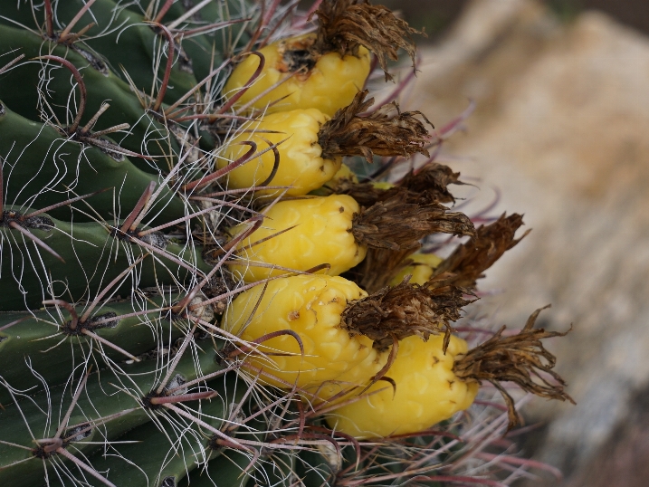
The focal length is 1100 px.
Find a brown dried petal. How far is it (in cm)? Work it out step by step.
Pixel: (404, 313)
Opposite edges: (341, 323), (471, 301)
Size in pixels = sqrt((471 - 341)^2 + (323 - 301)^2) = 132 px
Actual size: about 3.8 cm
Distance from the camera = focal length * actual size / size in pixels = 1100 * 3.8 / 132 = 31.7 cm
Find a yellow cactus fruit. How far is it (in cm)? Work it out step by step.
Pixel: (335, 233)
Opposite edges: (237, 249), (463, 214)
Size in pixels = sqrt((463 - 237)^2 + (249 - 214)^2) = 229 px
Actual size: about 6.9 cm
Distance from the camera = focal length * actual size / size in pixels = 1100 * 6.9 / 229 = 33.1 cm
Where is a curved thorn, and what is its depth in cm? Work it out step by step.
Pixel: (167, 66)
Opposite edges: (157, 110), (168, 29)
Size in pixels = sqrt((168 - 157)^2 + (110 - 29)^2) = 82 px
Actual size: about 2.5 cm
Distance from the camera = focal length * actual size / size in pixels = 1100 * 2.5 / 82 = 33.5 cm
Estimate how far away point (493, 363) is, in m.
0.352
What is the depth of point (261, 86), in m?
0.355
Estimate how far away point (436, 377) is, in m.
0.345
